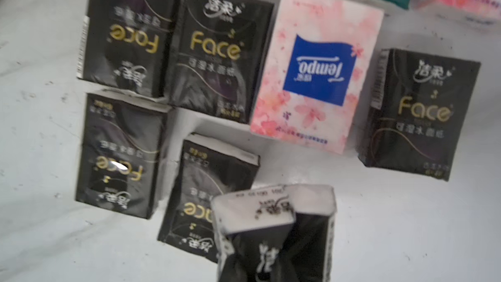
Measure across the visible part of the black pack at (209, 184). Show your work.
Physical size ≈ 6.5 cm
Opposite edges: (184, 250), (225, 143)
Size in the image = √((225 - 184)² + (250 - 143)²) = 115 px
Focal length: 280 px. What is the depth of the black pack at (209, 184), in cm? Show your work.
Depth = focal length × physical size / size in the image = 280 × 6.5 / 115 = 15.8 cm
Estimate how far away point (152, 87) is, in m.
0.15
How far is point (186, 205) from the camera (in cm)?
16.1
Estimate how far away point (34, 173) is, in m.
0.19
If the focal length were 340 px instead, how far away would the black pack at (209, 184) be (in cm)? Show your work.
Depth = focal length × physical size / size in the image = 340 × 6.5 / 115 = 19.2 cm
